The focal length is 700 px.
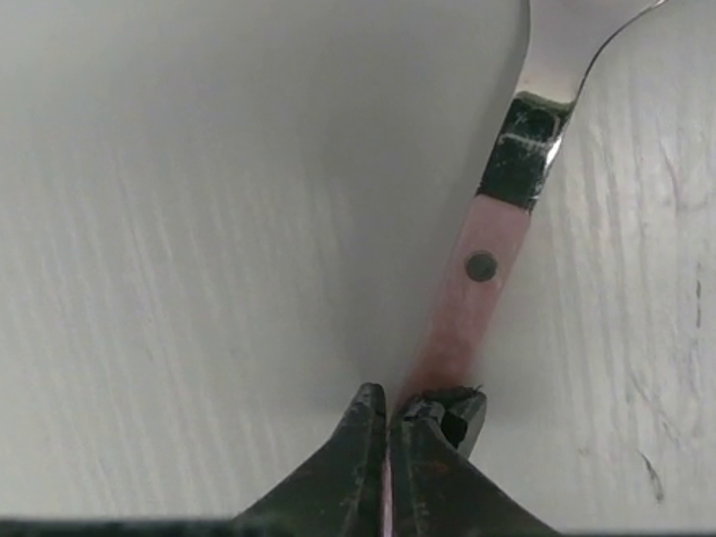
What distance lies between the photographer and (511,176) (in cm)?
13.6

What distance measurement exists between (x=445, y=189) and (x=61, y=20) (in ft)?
0.266

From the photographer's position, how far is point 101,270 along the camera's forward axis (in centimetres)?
15.5

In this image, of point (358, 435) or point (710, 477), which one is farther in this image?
point (710, 477)

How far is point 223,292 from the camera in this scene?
0.152 metres

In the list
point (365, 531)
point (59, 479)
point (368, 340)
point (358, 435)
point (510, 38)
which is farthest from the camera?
point (59, 479)

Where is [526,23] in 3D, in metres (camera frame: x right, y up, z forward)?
(0.031, 0.044, 0.129)

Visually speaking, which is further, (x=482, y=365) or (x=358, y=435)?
(x=482, y=365)

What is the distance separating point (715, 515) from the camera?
15.0 cm

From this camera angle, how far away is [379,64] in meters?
0.135

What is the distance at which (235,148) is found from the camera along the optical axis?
143mm

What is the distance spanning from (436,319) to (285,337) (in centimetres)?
3.3

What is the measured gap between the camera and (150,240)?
0.152 m

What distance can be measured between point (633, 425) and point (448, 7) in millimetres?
94

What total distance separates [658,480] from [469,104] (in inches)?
3.61

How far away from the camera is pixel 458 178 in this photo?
0.454ft

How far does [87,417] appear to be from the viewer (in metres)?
0.166

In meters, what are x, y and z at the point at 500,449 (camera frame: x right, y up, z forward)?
(0.032, -0.041, 0.153)

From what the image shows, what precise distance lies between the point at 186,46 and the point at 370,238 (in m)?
0.051

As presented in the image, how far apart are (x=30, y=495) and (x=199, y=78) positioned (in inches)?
4.40

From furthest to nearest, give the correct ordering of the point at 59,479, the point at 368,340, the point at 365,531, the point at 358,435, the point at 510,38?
1. the point at 59,479
2. the point at 368,340
3. the point at 510,38
4. the point at 358,435
5. the point at 365,531

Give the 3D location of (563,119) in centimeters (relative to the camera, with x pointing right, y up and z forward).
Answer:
(3.9, 2.8, 13.2)

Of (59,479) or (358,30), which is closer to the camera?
(358,30)
